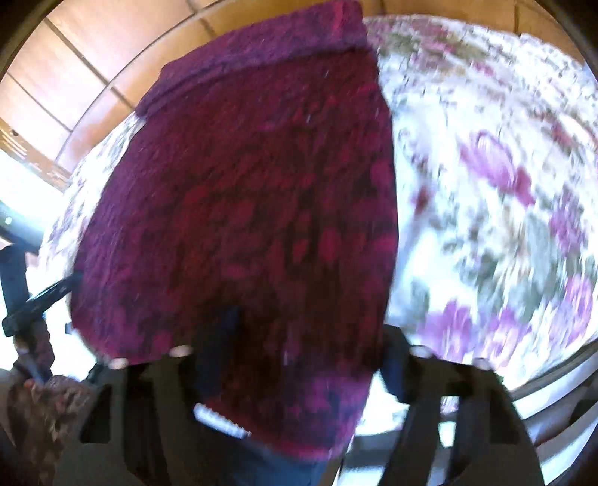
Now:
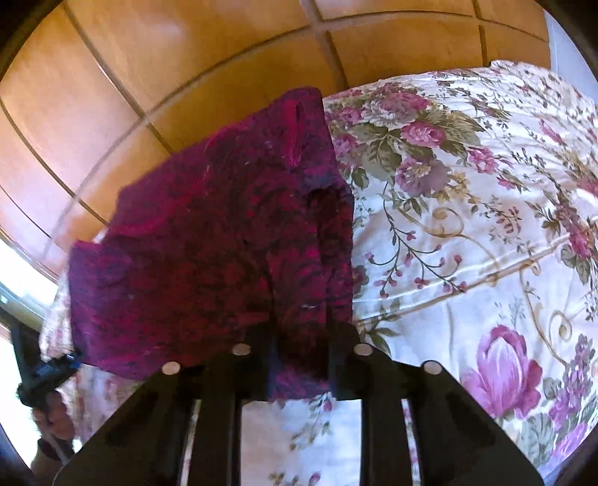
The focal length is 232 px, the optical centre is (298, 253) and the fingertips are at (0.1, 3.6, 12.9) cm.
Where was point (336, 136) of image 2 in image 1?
[370, 34]
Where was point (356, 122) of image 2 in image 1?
[387, 31]
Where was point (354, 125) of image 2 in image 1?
[384, 32]
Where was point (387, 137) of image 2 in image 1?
[409, 41]
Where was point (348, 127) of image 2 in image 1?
[380, 32]
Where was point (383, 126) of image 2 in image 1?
[407, 36]
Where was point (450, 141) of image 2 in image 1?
[460, 53]
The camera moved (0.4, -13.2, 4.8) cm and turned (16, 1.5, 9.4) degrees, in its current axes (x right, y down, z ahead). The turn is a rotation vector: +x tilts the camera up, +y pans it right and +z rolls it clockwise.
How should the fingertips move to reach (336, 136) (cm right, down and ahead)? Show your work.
Same point in image 1: (370, 34)
Lens distortion: too large to triangulate
Depth ≈ 26.7 cm
Right of the camera ≈ 4.8 cm
Down from the camera ≈ -15.1 cm
Offset = (right, down, depth) - fingertips = (4.8, -15.1, 26.7) - (0.1, 3.6, 12.9) = (4.7, -18.7, 13.8) cm
Would the fingertips close on that exact spot? no
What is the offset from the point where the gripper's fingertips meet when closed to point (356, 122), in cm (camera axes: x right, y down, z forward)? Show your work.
Same point in image 1: (387, 31)
Lens distortion: too large to triangulate
Depth ≈ 27.0 cm
Right of the camera ≈ 7.9 cm
Down from the camera ≈ -17.9 cm
Offset = (right, down, depth) - fingertips = (7.9, -17.9, 27.0) - (0.1, 3.6, 12.9) = (7.8, -21.5, 14.1) cm
Would the fingertips close on that exact spot? no
